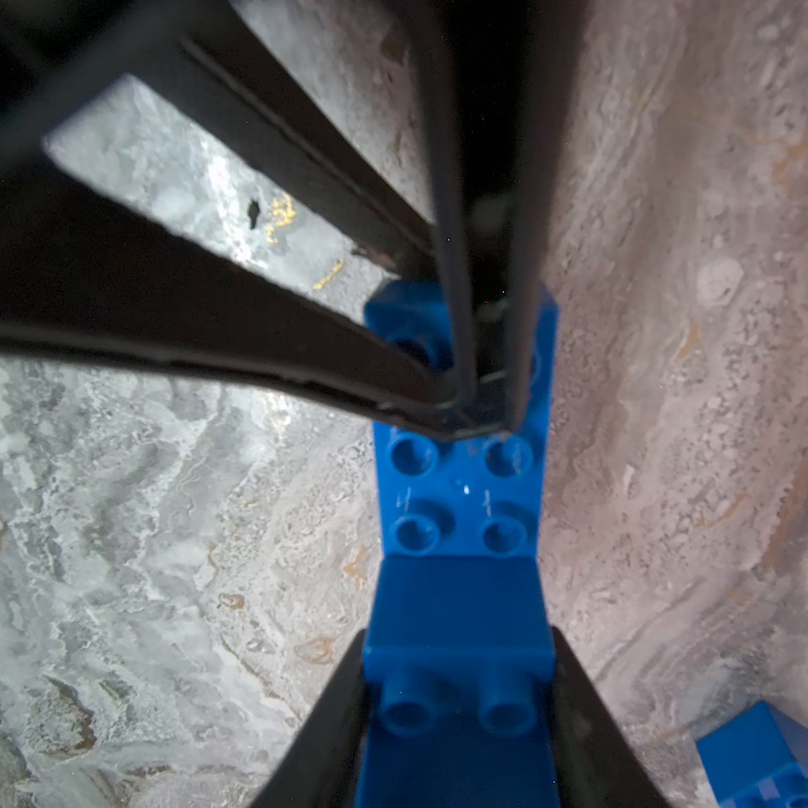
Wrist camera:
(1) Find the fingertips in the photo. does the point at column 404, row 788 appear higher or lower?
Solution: lower
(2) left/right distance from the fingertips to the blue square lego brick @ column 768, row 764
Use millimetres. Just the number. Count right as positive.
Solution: 104
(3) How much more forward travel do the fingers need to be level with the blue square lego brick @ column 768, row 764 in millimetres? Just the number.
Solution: 22
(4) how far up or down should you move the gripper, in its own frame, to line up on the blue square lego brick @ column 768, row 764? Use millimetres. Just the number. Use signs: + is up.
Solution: -81
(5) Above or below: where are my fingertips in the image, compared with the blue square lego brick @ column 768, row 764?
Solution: above
